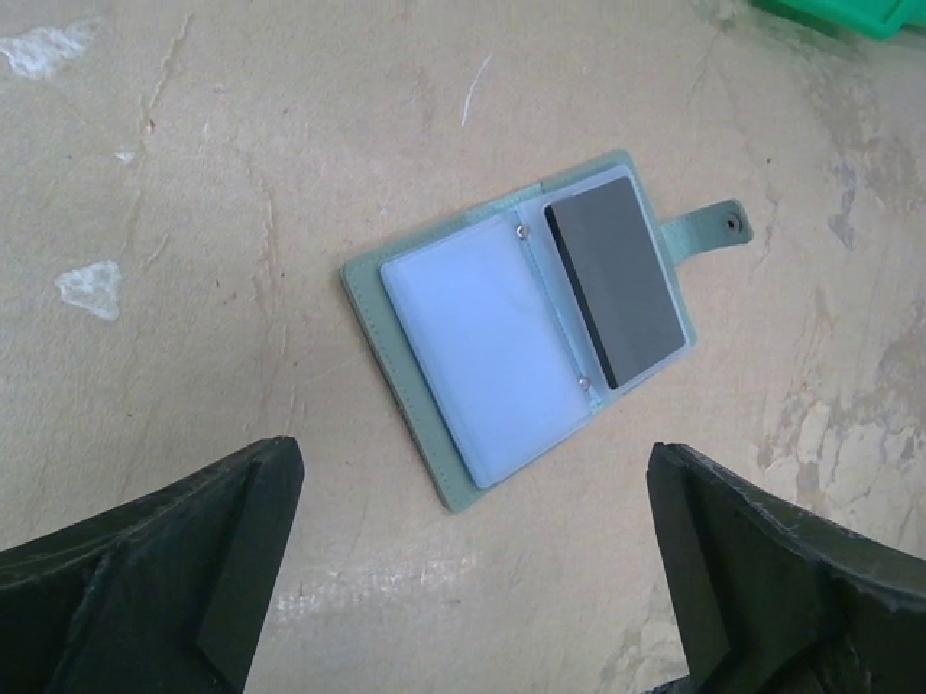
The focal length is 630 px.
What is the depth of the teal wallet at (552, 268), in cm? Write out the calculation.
Real size ≈ 10.0 cm
Endpoints: (516, 191), (613, 399)
Size in the image = √((613 - 516)² + (399 - 191)²) = 230 px
Depth = focal length · real size / size in the image = 630 · 10.0 / 230 = 27.4 cm
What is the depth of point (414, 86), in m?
0.245
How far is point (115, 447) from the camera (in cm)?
18.5
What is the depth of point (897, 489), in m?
0.436
